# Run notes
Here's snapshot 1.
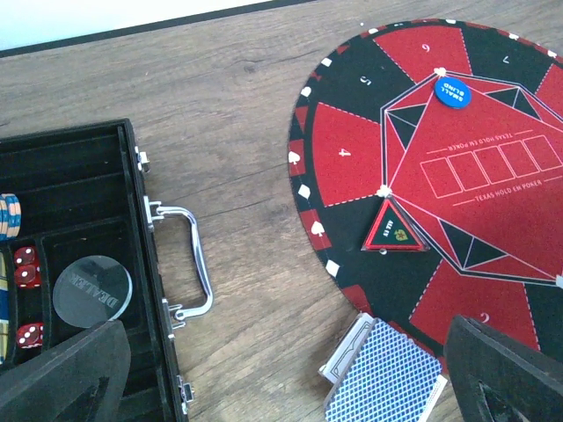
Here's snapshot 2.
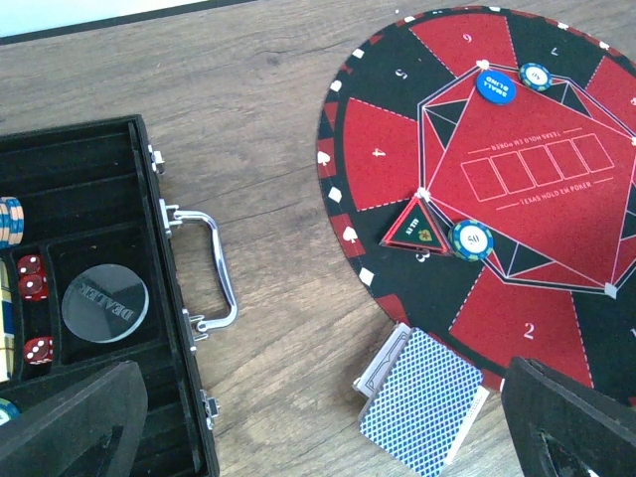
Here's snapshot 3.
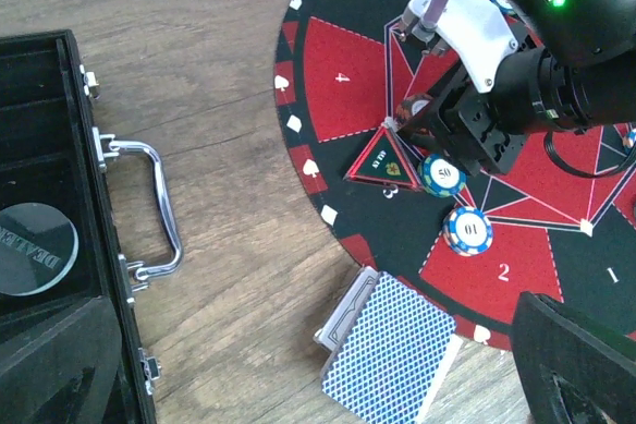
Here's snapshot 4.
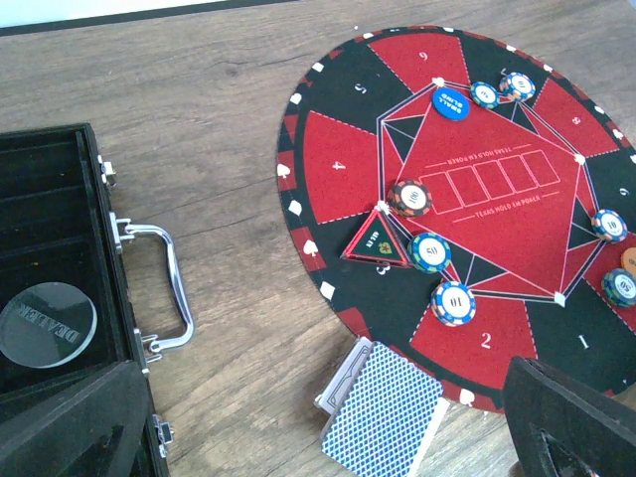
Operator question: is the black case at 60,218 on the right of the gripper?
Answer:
no
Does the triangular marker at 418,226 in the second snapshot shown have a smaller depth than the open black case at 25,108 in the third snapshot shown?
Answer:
no
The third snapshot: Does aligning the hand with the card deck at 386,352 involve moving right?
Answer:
yes
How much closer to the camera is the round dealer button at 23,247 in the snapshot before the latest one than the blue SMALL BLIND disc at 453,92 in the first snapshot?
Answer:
0.159 m
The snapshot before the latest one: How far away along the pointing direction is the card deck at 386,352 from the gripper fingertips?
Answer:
0.129 m
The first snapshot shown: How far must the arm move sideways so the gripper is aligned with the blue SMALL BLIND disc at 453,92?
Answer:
right by 0.215 m
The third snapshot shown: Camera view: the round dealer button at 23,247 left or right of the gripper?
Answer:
left
